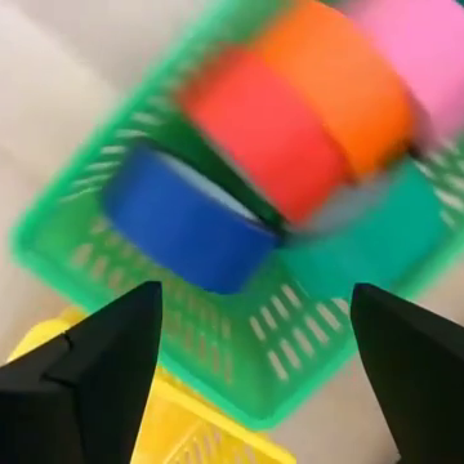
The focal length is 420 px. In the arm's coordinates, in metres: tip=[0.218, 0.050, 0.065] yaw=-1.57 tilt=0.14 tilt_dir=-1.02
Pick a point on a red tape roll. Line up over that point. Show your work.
Red tape roll: at (259, 124)
Where the gripper would land: (240, 254)
Error right in the image: about 0.005 m
Error up in the image: about 0.044 m
Image right, in the arm's axes = (cos(yaw), sin(yaw)) = (cos(-1.57), sin(-1.57)) = (0.001, -1.000)
Image up, in the arm's axes = (-sin(yaw), cos(yaw)) = (1.000, 0.001)
Move = error right * image right + error up * image up = 0.005 * (0.001, -1.000) + 0.044 * (1.000, 0.001) = (0.044, -0.005) m
Target = tip + move = (0.218, 0.050) + (0.044, -0.005) = (0.262, 0.045) m
Length of the move = sqrt(0.044^2 + (-0.005)^2) = 0.044 m
Lined up already (within 0.02 m)? 0.044 >= 0.02, so no
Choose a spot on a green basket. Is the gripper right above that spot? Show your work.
Green basket: at (257, 343)
Where the gripper would land: (240, 254)
Error right in the image: about 0.010 m
Error up in the image: about -0.047 m
Image right, in the arm's axes = (cos(yaw), sin(yaw)) = (cos(-1.57), sin(-1.57)) = (0.001, -1.000)
Image up, in the arm's axes = (-sin(yaw), cos(yaw)) = (1.000, 0.001)
Move = error right * image right + error up * image up = 0.010 * (0.001, -1.000) + (-0.047) * (1.000, 0.001) = (-0.047, -0.010) m
Target = tip + move = (0.218, 0.050) + (-0.047, -0.010) = (0.171, 0.040) m
Length of the move = sqrt((-0.047)^2 + (-0.010)^2) = 0.048 m
Lined up (within 0.02 m)? 0.048 >= 0.02, so no
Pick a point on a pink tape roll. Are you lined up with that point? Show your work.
Pink tape roll: at (423, 31)
Where the gripper would land: (240, 254)
Error right in the image: about 0.054 m
Error up in the image: about 0.071 m
Image right, in the arm's axes = (cos(yaw), sin(yaw)) = (cos(-1.57), sin(-1.57)) = (0.001, -1.000)
Image up, in the arm's axes = (-sin(yaw), cos(yaw)) = (1.000, 0.001)
Move = error right * image right + error up * image up = 0.054 * (0.001, -1.000) + 0.071 * (1.000, 0.001) = (0.071, -0.054) m
Target = tip + move = (0.218, 0.050) + (0.071, -0.054) = (0.289, -0.004) m
Length of the move = sqrt(0.071^2 + (-0.054)^2) = 0.089 m
Lined up (within 0.02 m)? 0.089 >= 0.02, so no
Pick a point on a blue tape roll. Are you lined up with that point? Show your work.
Blue tape roll: at (186, 223)
Where the gripper would land: (240, 254)
Error right in the image: about -0.018 m
Error up in the image: about 0.012 m
Image right, in the arm's axes = (cos(yaw), sin(yaw)) = (cos(-1.57), sin(-1.57)) = (0.001, -1.000)
Image up, in the arm's axes = (-sin(yaw), cos(yaw)) = (1.000, 0.001)
Move = error right * image right + error up * image up = -0.018 * (0.001, -1.000) + 0.012 * (1.000, 0.001) = (0.012, 0.018) m
Target = tip + move = (0.218, 0.050) + (0.012, 0.018) = (0.230, 0.068) m
Length of the move = sqrt(0.012^2 + 0.018^2) = 0.022 m
Lined up (within 0.02 m)? 0.022 >= 0.02, so no
